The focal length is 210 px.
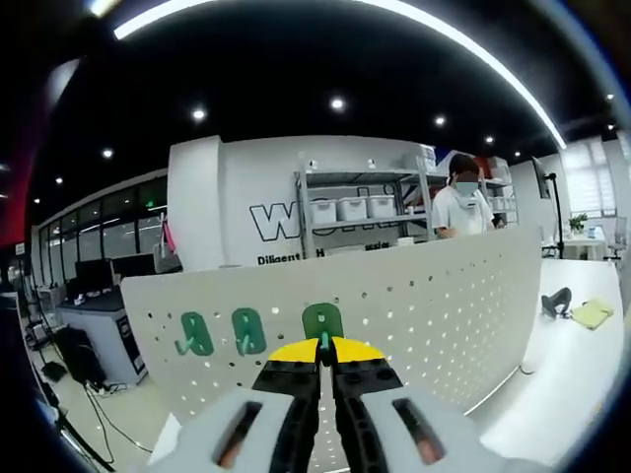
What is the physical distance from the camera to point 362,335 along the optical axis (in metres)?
0.179

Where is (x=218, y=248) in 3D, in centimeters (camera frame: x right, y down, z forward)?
(-116.8, 8.4, 216.8)

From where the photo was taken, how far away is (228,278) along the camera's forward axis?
0.156 metres

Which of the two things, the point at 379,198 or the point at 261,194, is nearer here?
the point at 379,198

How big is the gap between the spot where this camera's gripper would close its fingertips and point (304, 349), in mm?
29

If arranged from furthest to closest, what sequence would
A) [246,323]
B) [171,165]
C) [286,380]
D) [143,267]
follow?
[143,267] > [171,165] > [246,323] > [286,380]

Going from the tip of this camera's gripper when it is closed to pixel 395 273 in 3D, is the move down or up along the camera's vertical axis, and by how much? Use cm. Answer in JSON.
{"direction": "up", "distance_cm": 2.1}

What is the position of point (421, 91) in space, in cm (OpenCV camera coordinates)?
(134.8, -201.8, 201.1)

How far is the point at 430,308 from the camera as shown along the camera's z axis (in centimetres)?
19.4

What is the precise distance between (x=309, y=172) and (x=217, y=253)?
1.356 metres

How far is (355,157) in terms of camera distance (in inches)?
110.76

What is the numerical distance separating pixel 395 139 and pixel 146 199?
13.896ft

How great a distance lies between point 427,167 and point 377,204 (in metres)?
1.046

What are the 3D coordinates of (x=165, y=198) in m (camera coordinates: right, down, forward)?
(-2.437, -0.670, 2.538)

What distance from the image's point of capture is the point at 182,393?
14.3cm

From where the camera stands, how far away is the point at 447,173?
2.489m

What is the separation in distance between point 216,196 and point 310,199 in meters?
1.176

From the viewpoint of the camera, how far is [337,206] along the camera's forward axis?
7.245 ft

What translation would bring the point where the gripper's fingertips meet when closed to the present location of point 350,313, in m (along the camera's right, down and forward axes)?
(0.029, 0.014, 0.052)

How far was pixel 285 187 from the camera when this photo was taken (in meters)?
2.602

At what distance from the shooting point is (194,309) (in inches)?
5.91

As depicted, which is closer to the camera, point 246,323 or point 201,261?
point 246,323

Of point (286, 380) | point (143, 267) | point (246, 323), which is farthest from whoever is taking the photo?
point (143, 267)

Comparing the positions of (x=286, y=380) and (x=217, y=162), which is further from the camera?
(x=217, y=162)

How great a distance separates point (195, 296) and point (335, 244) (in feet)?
8.303

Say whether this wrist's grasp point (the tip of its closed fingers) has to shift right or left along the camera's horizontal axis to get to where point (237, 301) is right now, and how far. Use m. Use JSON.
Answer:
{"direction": "left", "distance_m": 0.067}

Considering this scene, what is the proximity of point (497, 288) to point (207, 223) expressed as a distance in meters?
2.488
